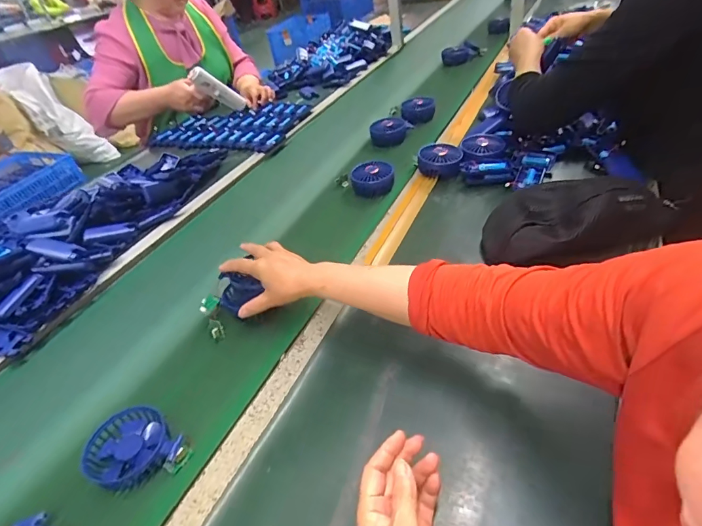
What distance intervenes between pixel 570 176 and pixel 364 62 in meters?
0.82

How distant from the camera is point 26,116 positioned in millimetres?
2270

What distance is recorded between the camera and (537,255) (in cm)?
63.7

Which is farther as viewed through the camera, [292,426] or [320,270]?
[320,270]

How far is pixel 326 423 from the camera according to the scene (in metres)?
0.48

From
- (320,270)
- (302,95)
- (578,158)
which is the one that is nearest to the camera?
(320,270)

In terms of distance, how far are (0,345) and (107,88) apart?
0.75 meters

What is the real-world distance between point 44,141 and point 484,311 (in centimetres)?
276.5

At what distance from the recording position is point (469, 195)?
0.80 m

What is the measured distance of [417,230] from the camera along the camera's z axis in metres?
0.73

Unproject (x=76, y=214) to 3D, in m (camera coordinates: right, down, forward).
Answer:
(-0.501, -0.088, 0.785)

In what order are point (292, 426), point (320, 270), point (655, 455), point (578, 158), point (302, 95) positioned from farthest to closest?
point (302, 95), point (578, 158), point (320, 270), point (292, 426), point (655, 455)

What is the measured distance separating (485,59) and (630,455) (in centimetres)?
138.6

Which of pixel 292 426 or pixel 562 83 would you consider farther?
pixel 562 83

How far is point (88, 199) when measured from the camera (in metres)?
0.83

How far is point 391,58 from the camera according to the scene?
154.9cm

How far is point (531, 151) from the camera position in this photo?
84.1 cm

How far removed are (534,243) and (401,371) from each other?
0.28m

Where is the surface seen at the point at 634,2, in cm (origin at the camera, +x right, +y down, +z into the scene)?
(42.5, -39.1, 64.3)

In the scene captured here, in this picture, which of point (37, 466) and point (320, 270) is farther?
point (37, 466)

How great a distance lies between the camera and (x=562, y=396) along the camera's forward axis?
1.620 feet

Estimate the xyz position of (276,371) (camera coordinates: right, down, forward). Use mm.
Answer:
(-96, 140, 551)

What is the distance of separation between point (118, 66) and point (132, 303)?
71.1 cm
